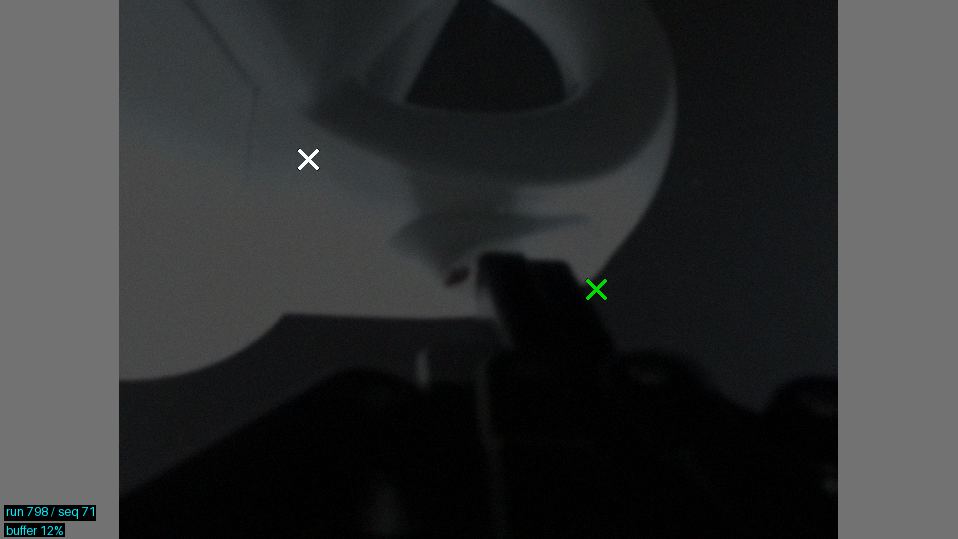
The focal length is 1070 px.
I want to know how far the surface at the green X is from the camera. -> Around 0.417 metres
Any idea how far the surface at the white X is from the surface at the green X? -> Around 0.255 metres
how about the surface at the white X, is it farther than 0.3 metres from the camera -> No
